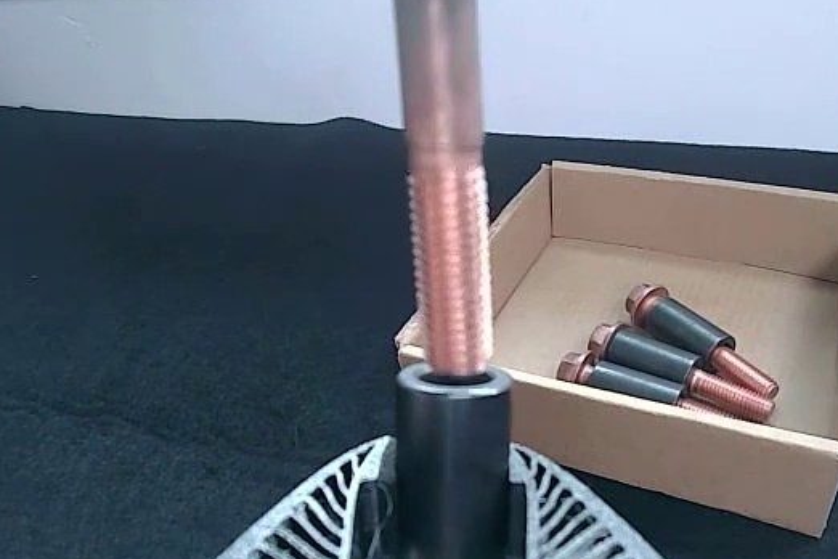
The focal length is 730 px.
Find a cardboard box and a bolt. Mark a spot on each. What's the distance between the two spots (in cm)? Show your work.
Cardboard box: pixel (776, 262), depth ≈ 36.0 cm
Bolt: pixel (659, 314), depth ≈ 32.2 cm
Difference across the image ≈ 7.2 cm
Depth difference = 36.0 - 32.2 = 3.8 cm
Total distance = sqrt(difference across the image^2 + depth difference^2) = sqrt(7.2^2 + 3.8^2) = 8.1 cm
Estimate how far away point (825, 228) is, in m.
0.340
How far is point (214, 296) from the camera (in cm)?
41.8
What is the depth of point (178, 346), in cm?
38.6
